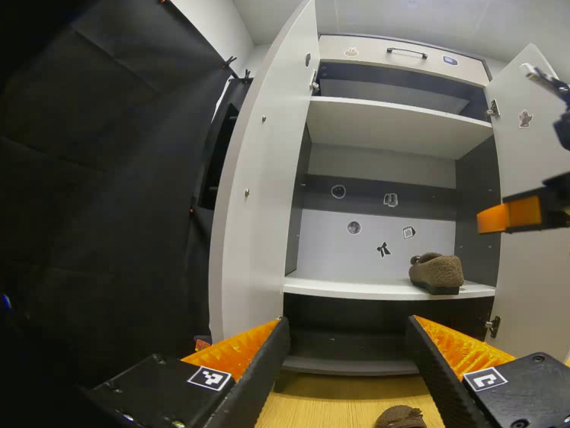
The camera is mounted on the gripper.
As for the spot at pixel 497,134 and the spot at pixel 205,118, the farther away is the spot at pixel 205,118.
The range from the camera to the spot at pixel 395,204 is 67.0 cm.
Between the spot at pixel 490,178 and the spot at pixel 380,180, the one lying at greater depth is the spot at pixel 380,180.
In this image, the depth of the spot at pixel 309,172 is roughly 77.1 cm.
